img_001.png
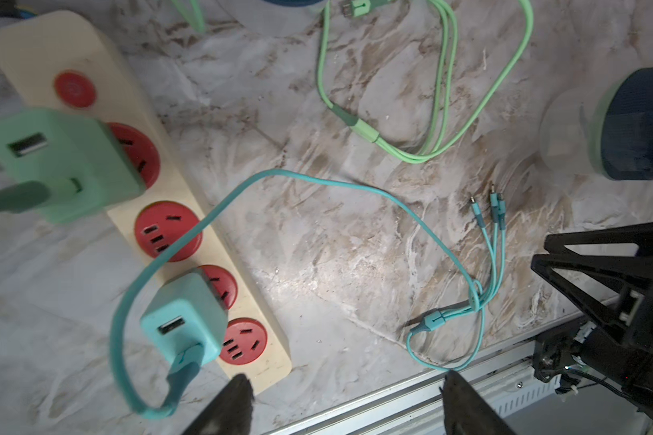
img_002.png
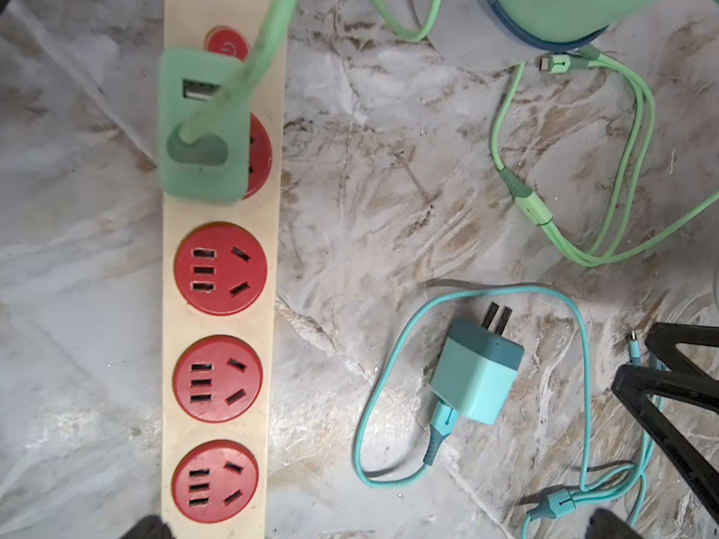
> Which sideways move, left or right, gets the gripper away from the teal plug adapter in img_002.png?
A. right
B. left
B.
